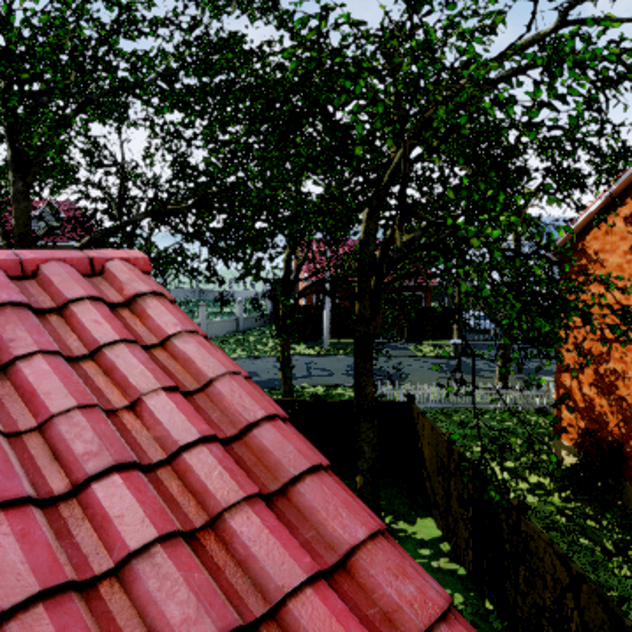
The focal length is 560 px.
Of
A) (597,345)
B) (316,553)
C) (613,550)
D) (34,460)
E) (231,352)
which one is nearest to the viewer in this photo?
(34,460)

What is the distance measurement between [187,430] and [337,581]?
43.4 inches

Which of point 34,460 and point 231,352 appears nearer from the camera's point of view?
point 34,460

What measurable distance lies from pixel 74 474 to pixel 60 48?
35.6 feet

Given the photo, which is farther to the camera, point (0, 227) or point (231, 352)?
point (231, 352)

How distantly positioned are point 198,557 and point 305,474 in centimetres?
87

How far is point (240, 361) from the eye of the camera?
3322 centimetres

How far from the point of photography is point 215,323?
40318 mm

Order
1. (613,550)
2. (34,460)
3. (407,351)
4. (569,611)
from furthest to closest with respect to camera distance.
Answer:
(407,351) > (613,550) > (569,611) > (34,460)

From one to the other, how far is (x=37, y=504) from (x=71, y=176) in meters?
31.4

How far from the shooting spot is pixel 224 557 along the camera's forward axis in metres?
2.85

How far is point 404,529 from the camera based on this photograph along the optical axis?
15.1m

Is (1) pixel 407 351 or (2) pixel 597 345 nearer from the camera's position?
(2) pixel 597 345

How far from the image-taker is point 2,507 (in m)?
2.39

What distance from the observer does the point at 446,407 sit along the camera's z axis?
25.4 meters

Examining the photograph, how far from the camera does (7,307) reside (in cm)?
346

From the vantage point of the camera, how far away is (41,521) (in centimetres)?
247

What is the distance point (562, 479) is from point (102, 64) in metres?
15.9

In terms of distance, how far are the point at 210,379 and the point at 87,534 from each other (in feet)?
4.45

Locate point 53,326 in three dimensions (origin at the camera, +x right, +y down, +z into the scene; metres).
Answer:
(-1.77, 0.06, 3.66)

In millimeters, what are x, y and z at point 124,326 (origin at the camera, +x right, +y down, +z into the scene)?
(-1399, 65, 3984)

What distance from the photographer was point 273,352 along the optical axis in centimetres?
3558

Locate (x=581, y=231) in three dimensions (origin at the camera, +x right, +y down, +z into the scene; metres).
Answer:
(8.13, -2.72, 18.08)
